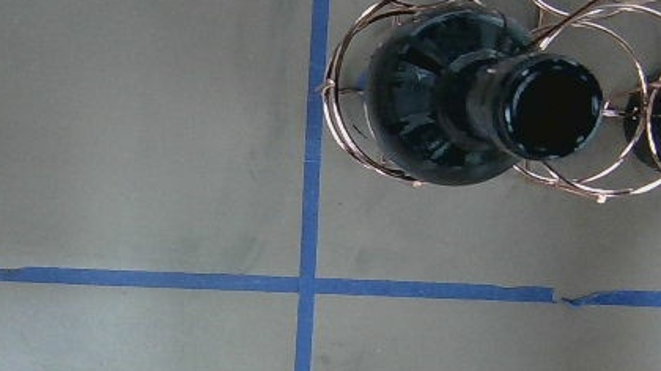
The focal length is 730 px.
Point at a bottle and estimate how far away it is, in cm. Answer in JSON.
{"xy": [465, 101], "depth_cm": 22.5}
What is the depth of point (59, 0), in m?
0.43
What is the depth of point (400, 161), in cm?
28.3
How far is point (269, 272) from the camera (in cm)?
44.7
